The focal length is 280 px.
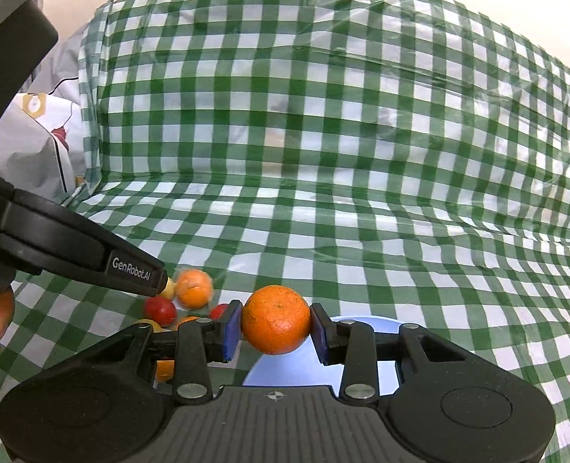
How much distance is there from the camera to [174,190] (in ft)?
1.518

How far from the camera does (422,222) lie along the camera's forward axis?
16.14 inches

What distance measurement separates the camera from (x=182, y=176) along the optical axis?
1.563 ft

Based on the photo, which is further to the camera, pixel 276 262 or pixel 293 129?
pixel 293 129

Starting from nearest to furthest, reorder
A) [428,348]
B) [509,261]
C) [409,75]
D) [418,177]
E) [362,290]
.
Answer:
1. [428,348]
2. [362,290]
3. [509,261]
4. [409,75]
5. [418,177]

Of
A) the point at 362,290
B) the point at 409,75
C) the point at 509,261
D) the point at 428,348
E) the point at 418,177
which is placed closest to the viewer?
the point at 428,348

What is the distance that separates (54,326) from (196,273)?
17.0 cm

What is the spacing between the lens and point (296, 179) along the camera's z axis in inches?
18.93

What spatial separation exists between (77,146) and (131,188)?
5.34 inches

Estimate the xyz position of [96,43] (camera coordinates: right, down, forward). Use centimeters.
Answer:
(-36.1, -37.3, 36.9)

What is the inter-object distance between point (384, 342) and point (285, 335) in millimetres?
48

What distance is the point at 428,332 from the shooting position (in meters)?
0.084

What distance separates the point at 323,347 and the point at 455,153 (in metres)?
0.479

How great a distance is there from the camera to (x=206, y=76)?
407mm

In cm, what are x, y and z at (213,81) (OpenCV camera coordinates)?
(-11.4, -24.7, 41.1)

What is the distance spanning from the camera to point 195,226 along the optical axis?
0.380 metres

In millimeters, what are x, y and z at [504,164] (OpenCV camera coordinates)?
(426, -133, 418)

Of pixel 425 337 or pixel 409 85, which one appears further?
pixel 409 85

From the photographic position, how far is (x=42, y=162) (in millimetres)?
321

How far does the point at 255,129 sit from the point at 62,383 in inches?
18.04

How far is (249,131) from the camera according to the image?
1.495 ft

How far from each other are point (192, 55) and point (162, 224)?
0.295m
